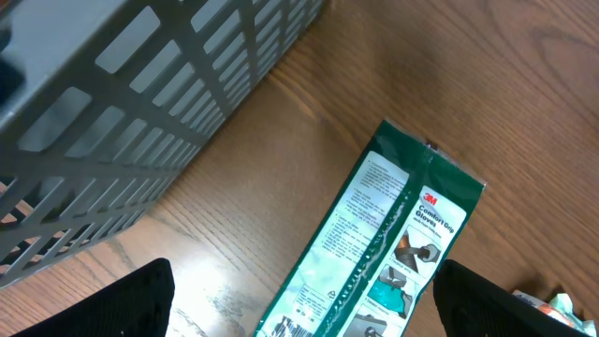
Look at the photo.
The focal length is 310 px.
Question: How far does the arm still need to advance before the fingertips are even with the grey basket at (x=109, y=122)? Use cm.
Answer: 5.0 centimetres

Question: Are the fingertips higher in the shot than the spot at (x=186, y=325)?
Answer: yes

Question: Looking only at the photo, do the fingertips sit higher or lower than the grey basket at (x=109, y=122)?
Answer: lower

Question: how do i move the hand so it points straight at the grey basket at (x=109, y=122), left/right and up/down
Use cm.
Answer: left by 7.9 centimetres, then up by 3.5 centimetres

